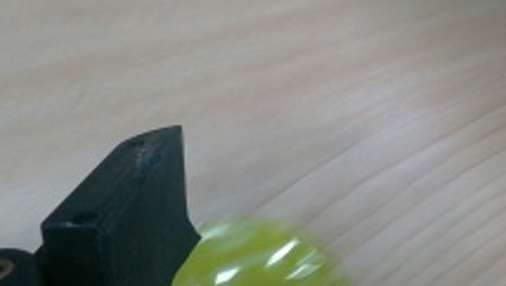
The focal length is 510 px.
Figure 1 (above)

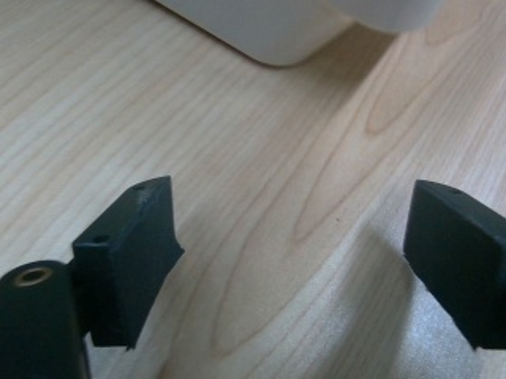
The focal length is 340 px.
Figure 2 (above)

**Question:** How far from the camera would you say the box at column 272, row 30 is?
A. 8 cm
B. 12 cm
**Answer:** B

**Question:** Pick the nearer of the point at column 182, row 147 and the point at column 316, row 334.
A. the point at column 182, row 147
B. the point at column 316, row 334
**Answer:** B

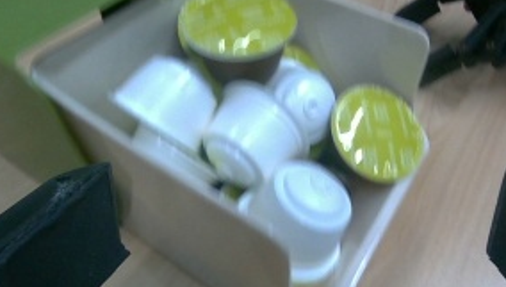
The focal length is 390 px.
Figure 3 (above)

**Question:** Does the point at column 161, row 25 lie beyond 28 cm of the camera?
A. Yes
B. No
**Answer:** B

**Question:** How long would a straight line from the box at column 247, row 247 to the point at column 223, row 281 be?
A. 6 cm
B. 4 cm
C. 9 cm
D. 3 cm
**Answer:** A

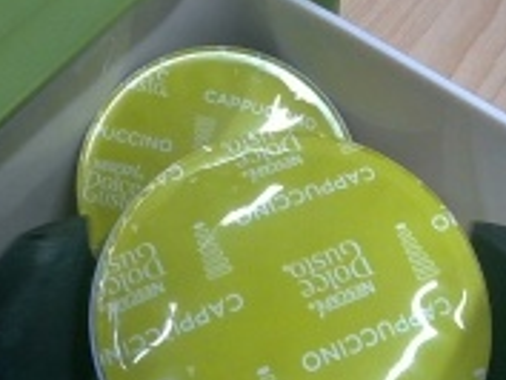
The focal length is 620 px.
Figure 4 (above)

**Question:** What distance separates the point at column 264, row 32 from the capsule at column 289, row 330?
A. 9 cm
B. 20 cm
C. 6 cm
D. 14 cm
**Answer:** C

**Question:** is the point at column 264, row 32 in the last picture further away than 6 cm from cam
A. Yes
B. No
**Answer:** A

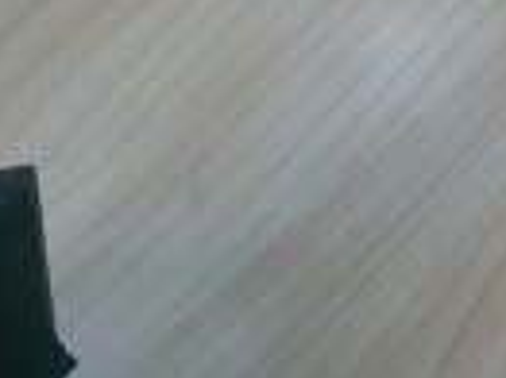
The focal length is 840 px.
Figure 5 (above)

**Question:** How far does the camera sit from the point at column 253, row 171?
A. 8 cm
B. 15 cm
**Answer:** B

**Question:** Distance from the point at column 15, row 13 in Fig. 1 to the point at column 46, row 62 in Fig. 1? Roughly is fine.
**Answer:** 3 cm

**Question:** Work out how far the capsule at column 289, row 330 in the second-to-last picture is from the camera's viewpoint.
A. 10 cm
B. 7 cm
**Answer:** B

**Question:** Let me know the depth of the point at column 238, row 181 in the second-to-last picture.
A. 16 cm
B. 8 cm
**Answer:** B

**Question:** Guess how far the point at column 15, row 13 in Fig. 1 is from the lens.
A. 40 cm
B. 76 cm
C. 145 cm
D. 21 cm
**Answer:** D

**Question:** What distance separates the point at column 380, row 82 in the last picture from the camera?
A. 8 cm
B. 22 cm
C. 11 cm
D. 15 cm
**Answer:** D

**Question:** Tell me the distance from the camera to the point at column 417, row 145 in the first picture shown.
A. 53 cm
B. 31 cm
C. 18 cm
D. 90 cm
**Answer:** C

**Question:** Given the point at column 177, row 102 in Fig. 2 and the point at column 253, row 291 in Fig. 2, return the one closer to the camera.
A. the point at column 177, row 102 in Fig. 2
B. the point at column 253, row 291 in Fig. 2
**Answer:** B

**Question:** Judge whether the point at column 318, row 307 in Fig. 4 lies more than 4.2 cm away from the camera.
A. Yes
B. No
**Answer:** A

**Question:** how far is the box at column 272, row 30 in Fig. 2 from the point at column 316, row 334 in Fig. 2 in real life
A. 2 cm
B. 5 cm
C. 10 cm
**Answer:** C

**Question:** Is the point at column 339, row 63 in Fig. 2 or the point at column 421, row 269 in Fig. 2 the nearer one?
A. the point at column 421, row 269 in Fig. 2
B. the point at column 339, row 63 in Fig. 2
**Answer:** A

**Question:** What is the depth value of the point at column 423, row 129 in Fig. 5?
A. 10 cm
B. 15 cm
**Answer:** B

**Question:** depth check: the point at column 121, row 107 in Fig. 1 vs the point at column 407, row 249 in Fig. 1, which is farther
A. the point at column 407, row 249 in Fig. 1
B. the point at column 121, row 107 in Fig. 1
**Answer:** B

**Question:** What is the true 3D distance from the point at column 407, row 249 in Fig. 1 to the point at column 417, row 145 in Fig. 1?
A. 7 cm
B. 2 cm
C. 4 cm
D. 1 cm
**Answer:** C

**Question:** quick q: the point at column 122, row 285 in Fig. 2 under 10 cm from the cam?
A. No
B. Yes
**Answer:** B

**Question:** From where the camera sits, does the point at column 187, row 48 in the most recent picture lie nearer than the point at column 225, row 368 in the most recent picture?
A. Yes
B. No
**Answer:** B

